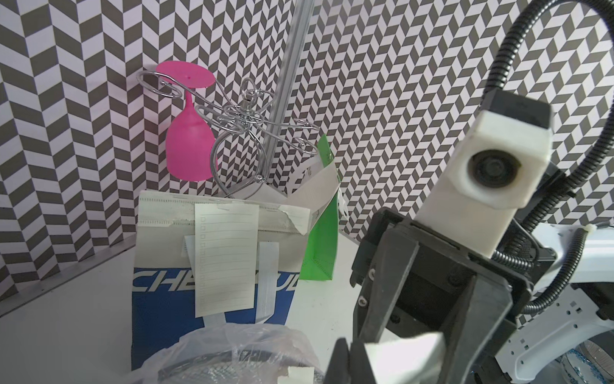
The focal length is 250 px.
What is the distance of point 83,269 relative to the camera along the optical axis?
1.601 ft

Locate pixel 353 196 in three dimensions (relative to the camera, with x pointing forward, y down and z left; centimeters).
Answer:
(79.6, 1.6, -15.4)

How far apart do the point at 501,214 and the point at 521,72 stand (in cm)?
58.0

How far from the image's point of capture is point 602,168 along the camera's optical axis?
48.1 centimetres

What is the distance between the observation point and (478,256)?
0.138 metres

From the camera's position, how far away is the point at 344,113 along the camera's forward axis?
0.714 m

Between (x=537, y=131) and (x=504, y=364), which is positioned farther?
(x=504, y=364)

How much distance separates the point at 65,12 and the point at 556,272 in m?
0.584

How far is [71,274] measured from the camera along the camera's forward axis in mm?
477

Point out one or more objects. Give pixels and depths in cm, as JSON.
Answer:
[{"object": "blue-and-white bag", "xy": [157, 312], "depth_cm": 32.2}]

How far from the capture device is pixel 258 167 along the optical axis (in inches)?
34.56

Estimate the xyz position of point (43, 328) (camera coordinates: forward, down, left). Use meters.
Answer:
(0.409, 0.183, 0.374)

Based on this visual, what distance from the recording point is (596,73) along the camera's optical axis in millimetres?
445

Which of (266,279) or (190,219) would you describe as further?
(266,279)

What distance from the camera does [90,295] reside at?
17.98 inches

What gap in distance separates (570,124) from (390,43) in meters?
0.430

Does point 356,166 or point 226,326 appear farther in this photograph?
point 356,166

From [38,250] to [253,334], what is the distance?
42.1 cm
